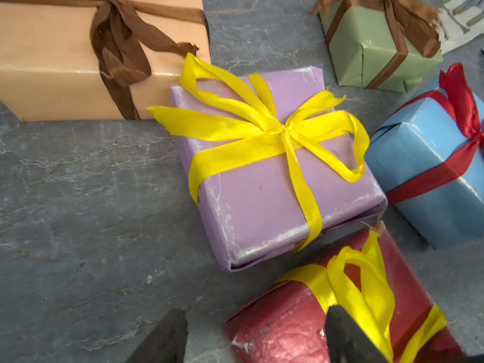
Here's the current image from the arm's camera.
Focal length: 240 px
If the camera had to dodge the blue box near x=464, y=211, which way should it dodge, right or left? Left
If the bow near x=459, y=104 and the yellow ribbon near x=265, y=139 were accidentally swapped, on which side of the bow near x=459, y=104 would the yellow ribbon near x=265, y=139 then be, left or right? Right
